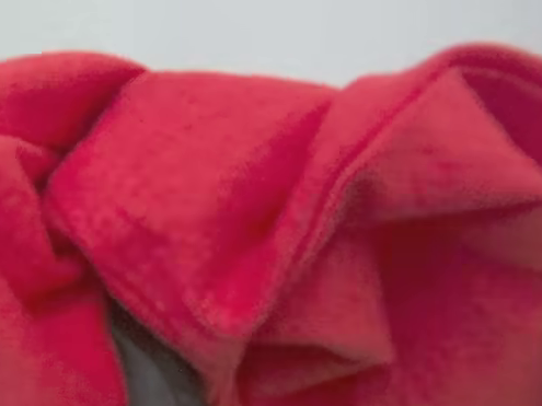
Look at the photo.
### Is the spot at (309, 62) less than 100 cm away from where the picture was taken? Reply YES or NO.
YES

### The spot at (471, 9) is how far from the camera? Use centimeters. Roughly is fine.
52 cm

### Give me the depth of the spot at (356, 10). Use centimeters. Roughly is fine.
55 cm

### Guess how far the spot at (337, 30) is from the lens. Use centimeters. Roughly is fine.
56 cm

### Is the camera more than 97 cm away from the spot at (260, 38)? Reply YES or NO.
NO

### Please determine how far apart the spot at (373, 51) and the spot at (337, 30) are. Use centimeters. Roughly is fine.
4 cm

